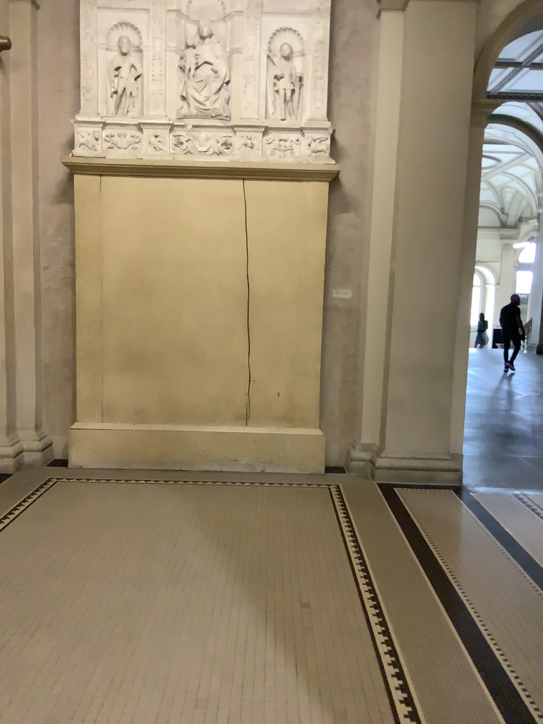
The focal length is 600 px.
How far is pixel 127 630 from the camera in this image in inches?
109

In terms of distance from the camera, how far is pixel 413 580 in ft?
10.9

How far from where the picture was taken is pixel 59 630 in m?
2.75

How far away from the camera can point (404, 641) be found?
273 cm

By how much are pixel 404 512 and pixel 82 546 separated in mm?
2229

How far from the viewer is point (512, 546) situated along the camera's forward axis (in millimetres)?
3775

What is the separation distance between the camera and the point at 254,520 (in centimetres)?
412

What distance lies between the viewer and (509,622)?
2924 mm

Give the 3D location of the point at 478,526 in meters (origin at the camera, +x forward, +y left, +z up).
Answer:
(4.12, -1.43, -1.18)

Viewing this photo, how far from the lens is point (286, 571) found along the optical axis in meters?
3.40

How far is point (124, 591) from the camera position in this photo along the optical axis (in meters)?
3.12

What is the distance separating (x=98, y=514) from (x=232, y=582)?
4.31 ft

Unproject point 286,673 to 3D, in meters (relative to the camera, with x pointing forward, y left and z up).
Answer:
(2.50, -0.06, -1.33)

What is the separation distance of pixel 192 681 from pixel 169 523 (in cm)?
164

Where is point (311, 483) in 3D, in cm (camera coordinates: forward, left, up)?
(493, -33, -106)
